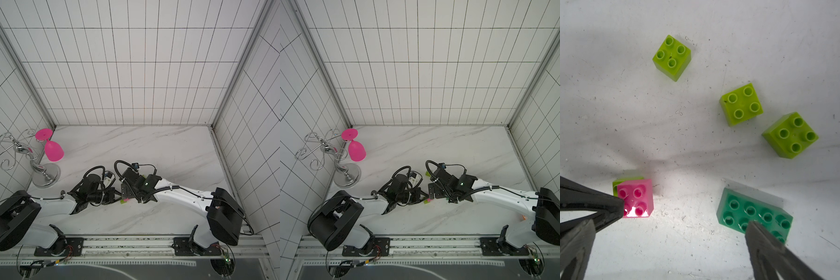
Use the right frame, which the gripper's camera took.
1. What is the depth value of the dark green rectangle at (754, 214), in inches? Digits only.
6.4
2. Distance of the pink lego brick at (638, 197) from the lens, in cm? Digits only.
14.2
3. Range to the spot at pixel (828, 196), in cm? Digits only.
18.9
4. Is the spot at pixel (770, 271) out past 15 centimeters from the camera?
nope
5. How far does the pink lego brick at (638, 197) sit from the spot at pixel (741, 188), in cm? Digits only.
11.3
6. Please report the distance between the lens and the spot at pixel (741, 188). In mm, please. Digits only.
187
